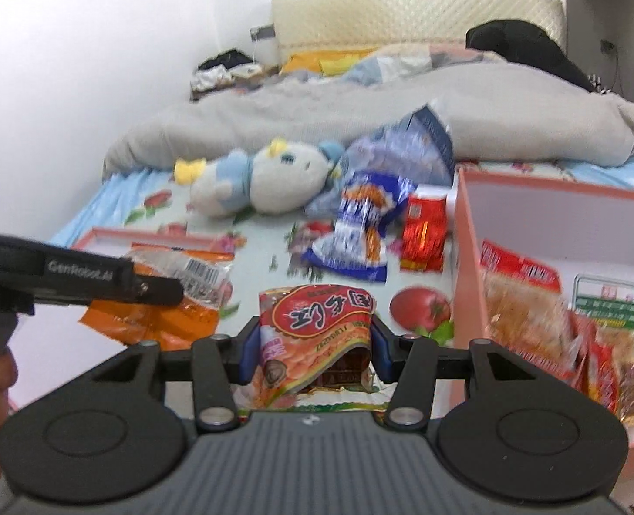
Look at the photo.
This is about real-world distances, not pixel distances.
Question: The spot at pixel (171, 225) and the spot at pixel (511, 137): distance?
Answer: About 0.672 m.

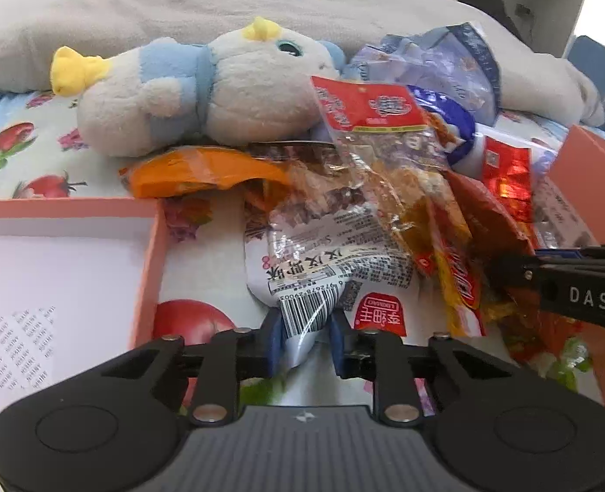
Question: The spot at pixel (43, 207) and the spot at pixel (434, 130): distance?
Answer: About 0.306 m.

